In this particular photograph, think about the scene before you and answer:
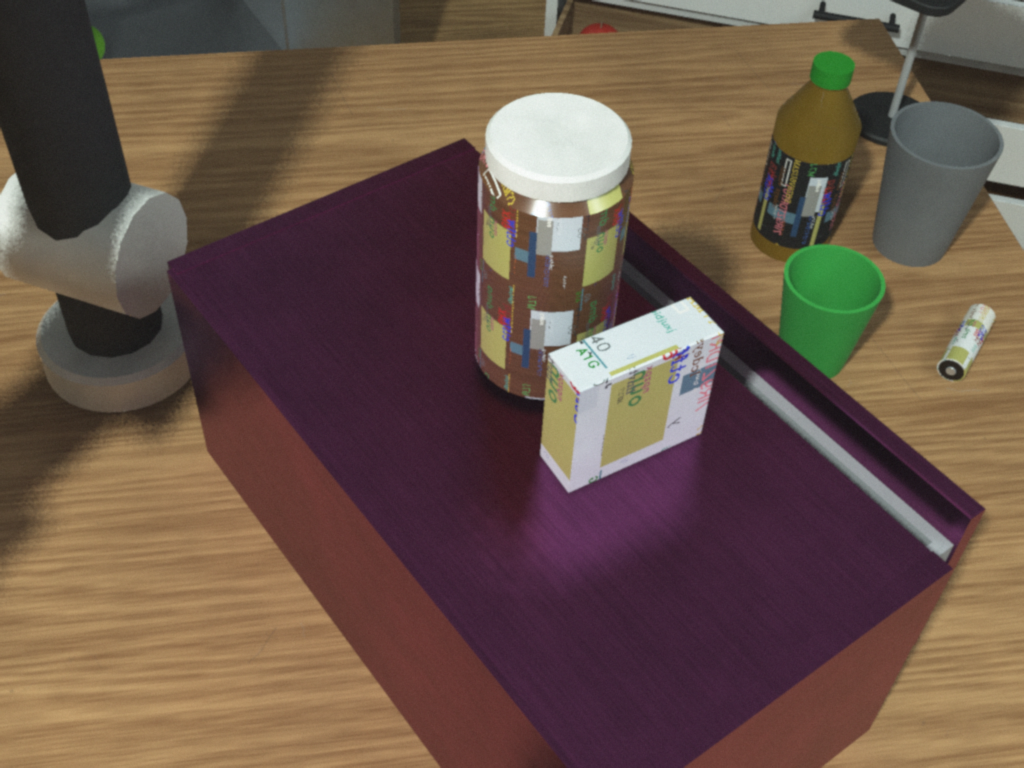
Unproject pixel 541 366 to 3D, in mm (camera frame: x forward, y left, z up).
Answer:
(657, -15, 9)

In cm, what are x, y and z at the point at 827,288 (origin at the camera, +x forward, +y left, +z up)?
(93.0, -23.2, 7.0)

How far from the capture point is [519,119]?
59.9cm

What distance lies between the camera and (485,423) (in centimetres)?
67.1

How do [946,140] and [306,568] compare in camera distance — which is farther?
[946,140]

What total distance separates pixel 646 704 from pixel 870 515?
0.530 ft

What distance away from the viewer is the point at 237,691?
74.5cm

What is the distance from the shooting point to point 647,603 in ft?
1.967

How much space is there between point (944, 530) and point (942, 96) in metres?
1.273

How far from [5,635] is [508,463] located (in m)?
0.342

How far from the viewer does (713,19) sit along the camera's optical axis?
176.6cm

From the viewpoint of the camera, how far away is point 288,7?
2.321m

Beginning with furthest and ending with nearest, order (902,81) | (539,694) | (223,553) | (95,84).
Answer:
1. (902,81)
2. (223,553)
3. (95,84)
4. (539,694)

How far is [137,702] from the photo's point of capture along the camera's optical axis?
738 mm

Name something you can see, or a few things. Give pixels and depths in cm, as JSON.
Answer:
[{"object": "bottle", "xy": [808, 161], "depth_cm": 94.2}, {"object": "battery", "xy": [966, 342], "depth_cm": 93.2}]

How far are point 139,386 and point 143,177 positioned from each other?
0.263 meters

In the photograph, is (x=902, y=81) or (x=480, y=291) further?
(x=902, y=81)

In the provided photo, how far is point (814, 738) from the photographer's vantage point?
66.7cm
